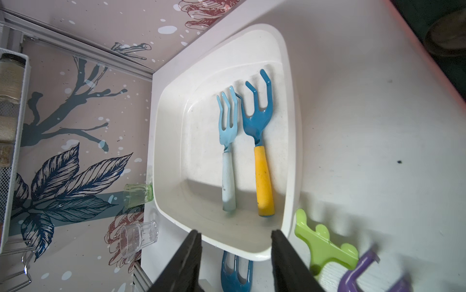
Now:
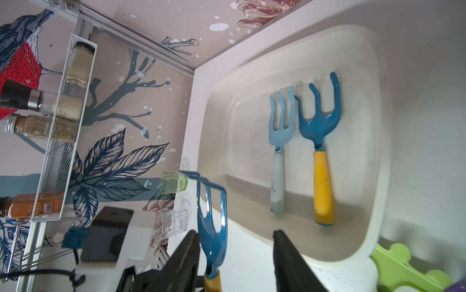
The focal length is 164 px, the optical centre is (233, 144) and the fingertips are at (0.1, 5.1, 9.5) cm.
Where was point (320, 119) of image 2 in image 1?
[258, 115]
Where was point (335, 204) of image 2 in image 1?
[275, 195]
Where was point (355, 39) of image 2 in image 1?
[268, 37]
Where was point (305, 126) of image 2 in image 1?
[248, 123]
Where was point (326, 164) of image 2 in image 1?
[265, 158]
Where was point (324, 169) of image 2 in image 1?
[263, 163]
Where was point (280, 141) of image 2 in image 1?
[228, 139]
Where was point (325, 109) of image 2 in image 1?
[262, 105]
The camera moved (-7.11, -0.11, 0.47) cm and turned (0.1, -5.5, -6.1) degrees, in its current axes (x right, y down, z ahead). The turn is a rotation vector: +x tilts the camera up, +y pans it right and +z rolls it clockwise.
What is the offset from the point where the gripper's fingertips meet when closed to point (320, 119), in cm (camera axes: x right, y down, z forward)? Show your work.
Same point in image 1: (258, 115)
Lens distortion: small
With the camera's turn undone = (258, 115) rotated by (-0.1, 5.5, 6.1) degrees = (277, 118)
Parallax in x = 277 - 320 = -43 px
Pixels from centre = 277 - 233 = 44 px
Depth = (focal length × move right - pixels from centre × move ahead) / parallax = (164 × (-7.11) - 44 × 0.47) / (-43) = (-1166.04 - 20.68) / (-43) = -1186.72 / (-43) = 27.6 cm
Right of the camera ≈ 14.5 cm
Down from the camera ≈ -3.8 cm
From the fingertips = (right, down, depth) - fingertips = (14.5, -3.8, 27.6) - (0.1, 5.1, 9.5) = (14.4, -8.9, 18.1) cm
Between the fingers? no
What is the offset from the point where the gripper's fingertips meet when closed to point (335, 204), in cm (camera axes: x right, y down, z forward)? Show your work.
Same point in image 1: (275, 195)
Lens distortion: small
With the camera's turn undone = (275, 195) rotated by (-0.1, 5.5, 6.1) degrees = (286, 202)
Parallax in x = 286 - 335 = -49 px
Pixels from centre = 286 - 233 = 53 px
Depth = (focal length × move right - pixels from centre × move ahead) / parallax = (164 × (-7.11) - 53 × 0.47) / (-49) = (-1166.04 - 24.91) / (-49) = -1190.95 / (-49) = 24.3 cm
Right of the camera ≈ 15.2 cm
Down from the camera ≈ 8.3 cm
From the fingertips = (right, down, depth) - fingertips = (15.2, 8.3, 24.3) - (0.1, 5.1, 9.5) = (15.1, 3.2, 14.8) cm
Between the fingers? no
